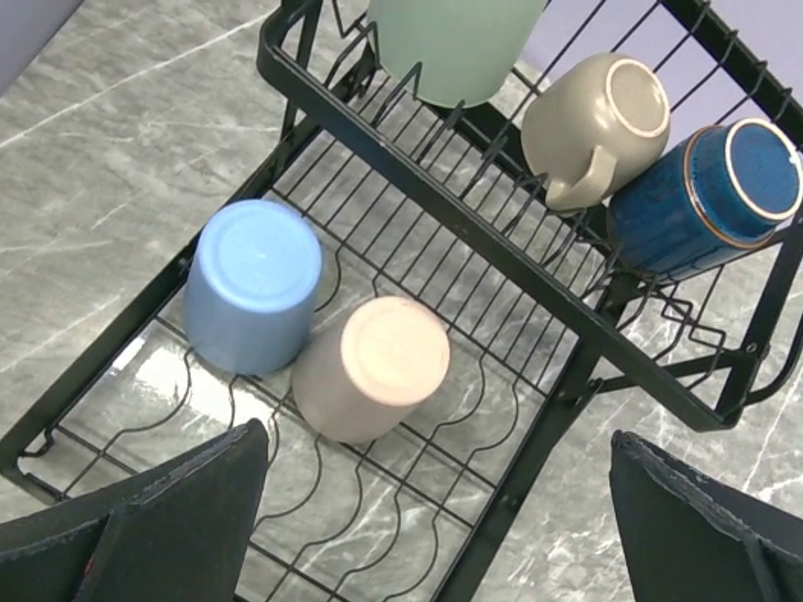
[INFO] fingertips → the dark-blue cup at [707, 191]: 19.9 cm
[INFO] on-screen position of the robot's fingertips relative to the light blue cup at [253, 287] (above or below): Below
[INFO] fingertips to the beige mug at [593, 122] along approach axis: 18.5 cm
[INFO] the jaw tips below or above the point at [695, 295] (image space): Below
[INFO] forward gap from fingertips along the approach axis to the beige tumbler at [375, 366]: 11.9 cm
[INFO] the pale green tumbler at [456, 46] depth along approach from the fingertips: 19.4 cm
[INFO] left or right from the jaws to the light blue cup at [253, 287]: Left
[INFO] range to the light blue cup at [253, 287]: 29.7 cm
